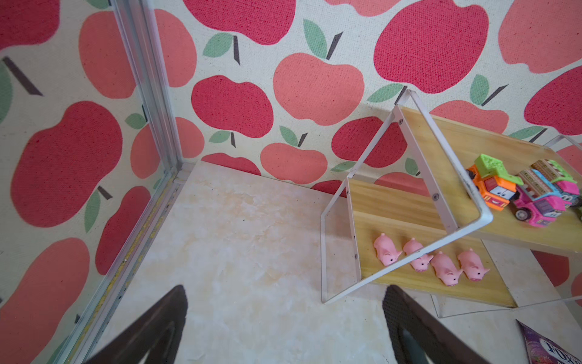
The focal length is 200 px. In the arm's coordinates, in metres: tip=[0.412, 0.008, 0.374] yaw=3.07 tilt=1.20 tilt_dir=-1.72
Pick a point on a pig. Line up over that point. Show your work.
Pig: at (471, 264)
Where the gripper would land: (244, 351)
Offset right in the image ≈ 0.371 m
Offset up in the image ≈ 0.100 m
Image right, in the arm's axes = (cos(yaw), sin(yaw)) = (cos(3.07), sin(3.07)) = (-0.997, 0.072)
Image up, in the arm's axes = (-sin(yaw), cos(yaw)) = (-0.072, -0.997)
Move = offset right × image right + offset up × image up = 0.371 × (-0.997, 0.072) + 0.100 × (-0.072, -0.997) = (-0.377, -0.073) m
Target = tip + move = (0.412, 0.008) + (-0.377, -0.073) = (0.035, -0.065) m
Distance to move = √((-0.377)² + (-0.073)²) = 0.384 m
Lined up before the move (within 0.02 m)? 0.384 ≥ 0.02, so no
